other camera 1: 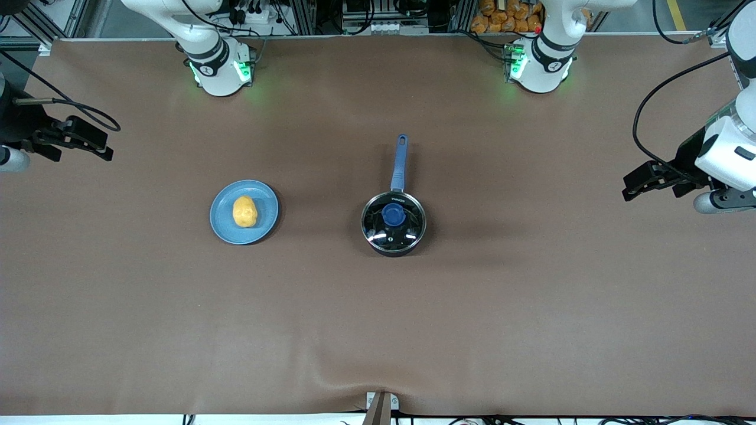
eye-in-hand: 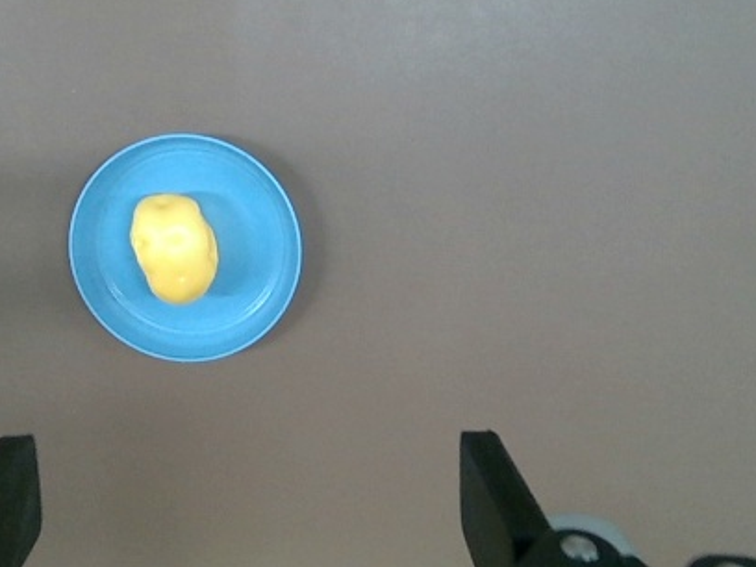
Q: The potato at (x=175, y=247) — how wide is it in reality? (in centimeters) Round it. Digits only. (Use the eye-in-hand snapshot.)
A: 6
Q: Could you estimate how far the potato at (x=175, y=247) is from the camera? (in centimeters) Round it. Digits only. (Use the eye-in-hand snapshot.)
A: 56
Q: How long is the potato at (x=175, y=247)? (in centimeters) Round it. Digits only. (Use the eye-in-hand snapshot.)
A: 9
